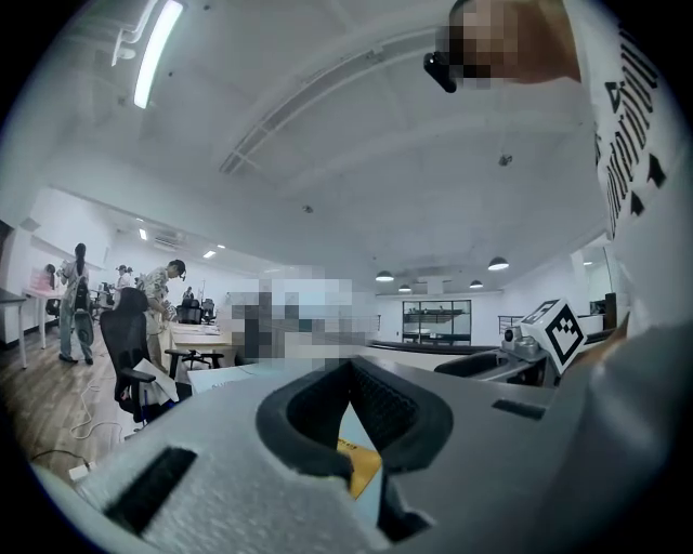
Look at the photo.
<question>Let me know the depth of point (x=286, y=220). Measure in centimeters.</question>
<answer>I'd estimate 347.8 centimeters.</answer>
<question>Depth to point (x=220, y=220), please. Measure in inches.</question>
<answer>92.4 inches.</answer>
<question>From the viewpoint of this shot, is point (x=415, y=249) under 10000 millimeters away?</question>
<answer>yes</answer>
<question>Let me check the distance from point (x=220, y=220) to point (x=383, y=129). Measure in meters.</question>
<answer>3.008 meters or so.</answer>
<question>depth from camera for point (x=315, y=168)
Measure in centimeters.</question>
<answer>Maybe 261.4 centimeters.</answer>
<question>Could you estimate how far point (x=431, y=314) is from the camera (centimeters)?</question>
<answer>The camera is 608.2 centimeters from point (x=431, y=314).</answer>
